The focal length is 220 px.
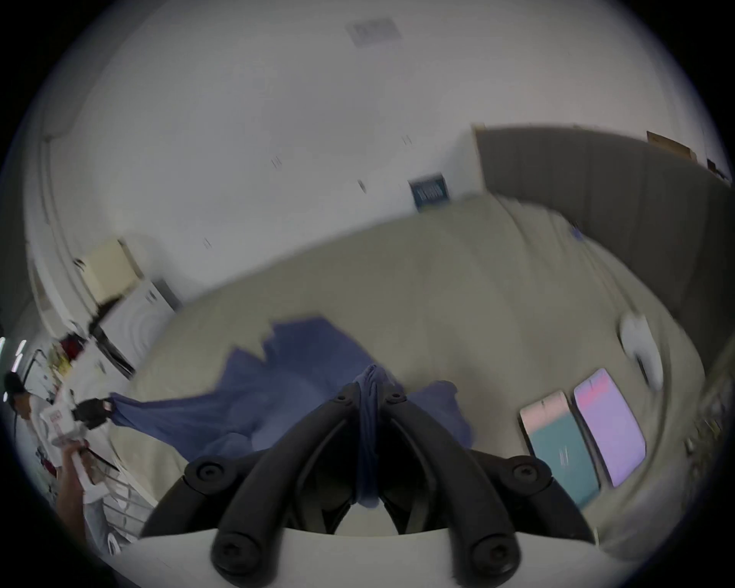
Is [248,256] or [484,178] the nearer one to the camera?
[484,178]

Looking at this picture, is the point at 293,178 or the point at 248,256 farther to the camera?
the point at 248,256

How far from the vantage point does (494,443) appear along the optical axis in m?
0.195

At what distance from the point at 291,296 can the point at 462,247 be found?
52.6cm

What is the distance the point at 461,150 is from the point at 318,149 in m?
0.690

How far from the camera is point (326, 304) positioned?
0.555 m

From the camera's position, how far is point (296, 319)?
53.7 cm

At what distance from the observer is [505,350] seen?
285 millimetres

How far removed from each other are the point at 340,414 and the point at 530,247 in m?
0.553

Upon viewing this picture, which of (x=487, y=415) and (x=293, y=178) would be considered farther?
(x=293, y=178)

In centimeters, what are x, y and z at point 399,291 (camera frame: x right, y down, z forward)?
(7.2, -0.7, 49.3)

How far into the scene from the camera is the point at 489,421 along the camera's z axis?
21.9 cm

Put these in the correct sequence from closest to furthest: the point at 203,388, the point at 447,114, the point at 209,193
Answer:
the point at 203,388, the point at 447,114, the point at 209,193

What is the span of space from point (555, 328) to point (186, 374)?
0.946m

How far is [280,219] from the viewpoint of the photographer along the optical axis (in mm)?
1034

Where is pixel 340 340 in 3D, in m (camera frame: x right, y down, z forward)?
(-0.052, 0.091, 0.416)

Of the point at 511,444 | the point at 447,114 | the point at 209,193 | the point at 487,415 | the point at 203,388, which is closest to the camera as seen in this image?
the point at 511,444

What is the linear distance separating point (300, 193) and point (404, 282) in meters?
0.775

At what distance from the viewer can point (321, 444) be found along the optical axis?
0.200ft

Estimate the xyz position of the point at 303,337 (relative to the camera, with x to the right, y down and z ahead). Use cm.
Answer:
(-13.3, 9.1, 43.4)

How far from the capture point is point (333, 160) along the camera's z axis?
0.886 meters

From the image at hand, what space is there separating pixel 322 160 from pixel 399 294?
796mm

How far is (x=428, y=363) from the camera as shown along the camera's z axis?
32.4cm
